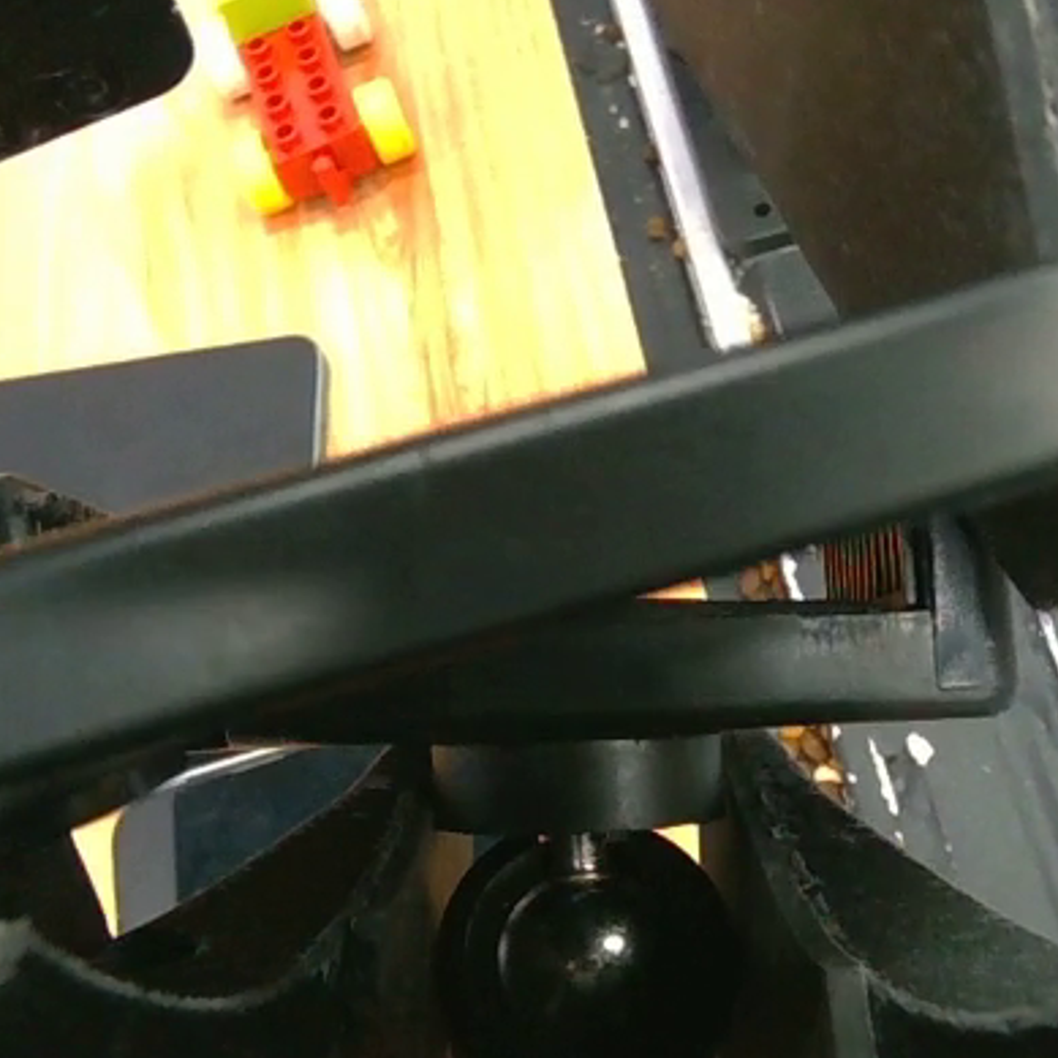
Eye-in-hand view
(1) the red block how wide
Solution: 1.2 inches, roughly.
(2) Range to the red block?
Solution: Somewhere near 15.8 inches.
